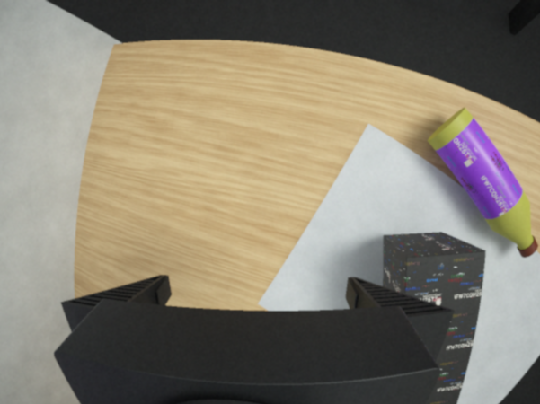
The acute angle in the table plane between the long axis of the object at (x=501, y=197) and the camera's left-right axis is 48°.
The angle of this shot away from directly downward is 13°.
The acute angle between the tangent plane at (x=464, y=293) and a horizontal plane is 0°.
